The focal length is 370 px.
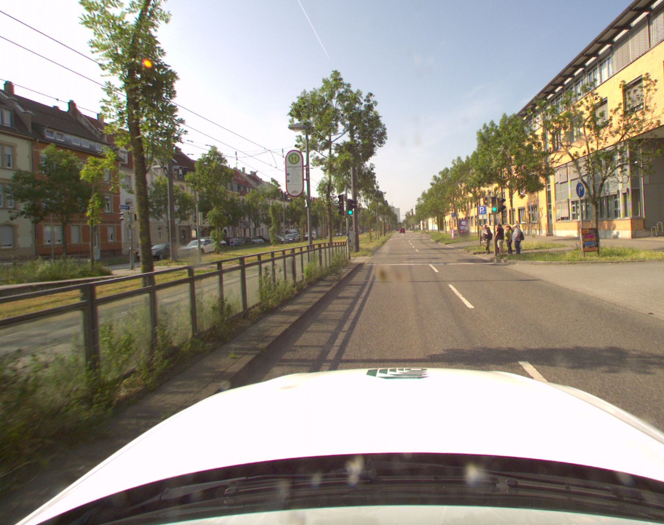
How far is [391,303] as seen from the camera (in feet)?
25.5

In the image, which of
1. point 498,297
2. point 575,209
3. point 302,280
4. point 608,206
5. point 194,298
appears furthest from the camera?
point 575,209

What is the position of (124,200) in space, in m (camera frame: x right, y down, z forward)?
(-25.90, -8.12, 51.99)

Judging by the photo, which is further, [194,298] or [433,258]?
[433,258]

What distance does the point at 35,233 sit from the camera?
40.4 metres

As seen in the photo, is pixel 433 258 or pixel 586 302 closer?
pixel 586 302

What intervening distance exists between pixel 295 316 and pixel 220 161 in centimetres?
2580

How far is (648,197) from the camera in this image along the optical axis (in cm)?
2081

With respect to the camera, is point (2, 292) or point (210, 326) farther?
point (2, 292)

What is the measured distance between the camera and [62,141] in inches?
1692

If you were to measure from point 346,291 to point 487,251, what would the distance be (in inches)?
533

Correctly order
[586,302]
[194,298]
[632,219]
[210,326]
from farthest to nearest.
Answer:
[632,219] > [586,302] > [210,326] > [194,298]

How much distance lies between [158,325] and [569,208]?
3456 centimetres

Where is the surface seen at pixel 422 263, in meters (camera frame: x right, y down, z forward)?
(4.23, 0.04, 16.54)

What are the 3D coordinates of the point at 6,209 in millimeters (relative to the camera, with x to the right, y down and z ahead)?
(-28314, -4882, 37851)

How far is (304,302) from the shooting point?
301 inches

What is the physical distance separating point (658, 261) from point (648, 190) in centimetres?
1450

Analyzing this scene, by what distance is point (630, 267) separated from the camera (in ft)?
33.7

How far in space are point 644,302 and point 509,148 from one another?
10401 millimetres

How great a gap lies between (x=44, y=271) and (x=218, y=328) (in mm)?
15196

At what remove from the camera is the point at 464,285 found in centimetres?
961

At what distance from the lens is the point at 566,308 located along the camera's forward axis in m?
6.38

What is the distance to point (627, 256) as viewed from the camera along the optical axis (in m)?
12.4
